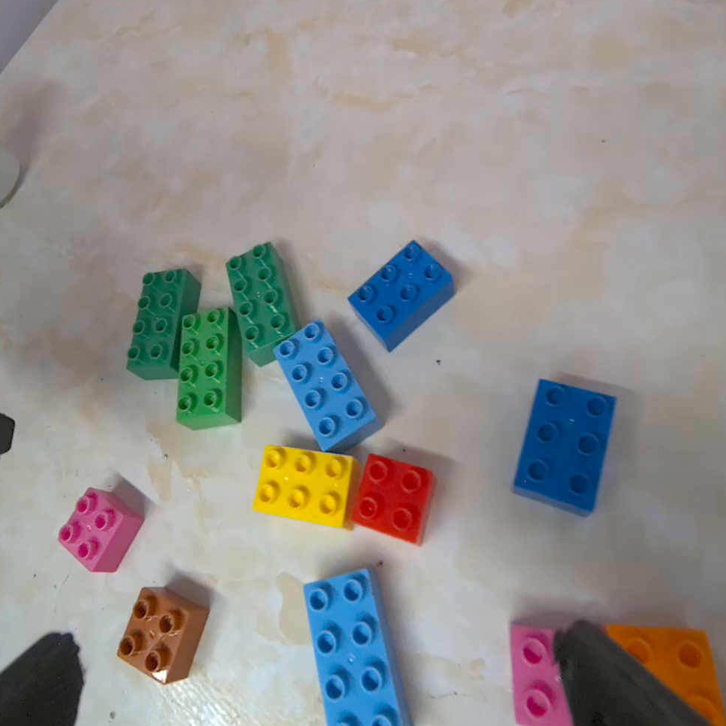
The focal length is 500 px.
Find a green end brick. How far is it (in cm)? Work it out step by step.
Location: (169, 288)
Endpoints: (151, 379), (174, 269)
Apparent size = √((174 − 151)² + (379 − 269)²) = 112 px
True size ≈ 6.9 cm
Distance from the camera = focal length × true size / apparent size = 500 × 6.9 / 112 = 30.8 cm
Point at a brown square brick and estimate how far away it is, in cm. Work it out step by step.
Location: (165, 626)
Endpoints: (128, 623), (196, 647)
Apparent size = √((196 − 128)² + (647 − 623)²) = 72 px
True size ≈ 3.7 cm
Distance from the camera = focal length × true size / apparent size = 500 × 3.7 / 72 = 25.7 cm
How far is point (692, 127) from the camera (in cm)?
27.8
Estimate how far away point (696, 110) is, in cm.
28.1
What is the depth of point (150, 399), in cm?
32.7
